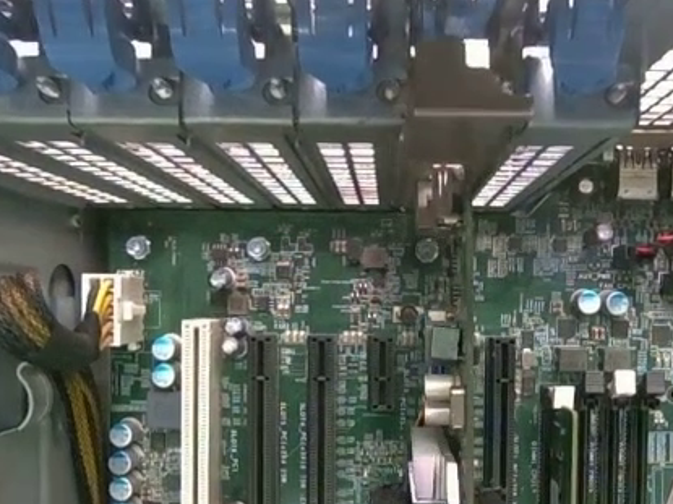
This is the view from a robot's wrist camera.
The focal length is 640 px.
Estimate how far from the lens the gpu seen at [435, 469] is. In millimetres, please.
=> 137 mm.
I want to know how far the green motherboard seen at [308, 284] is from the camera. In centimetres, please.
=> 22.5 cm.
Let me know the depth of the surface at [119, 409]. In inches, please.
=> 8.9 in.
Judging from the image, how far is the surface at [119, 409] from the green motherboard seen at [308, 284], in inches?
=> 3.1 in.
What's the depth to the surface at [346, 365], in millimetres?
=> 221 mm.
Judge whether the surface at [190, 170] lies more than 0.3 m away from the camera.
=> No.
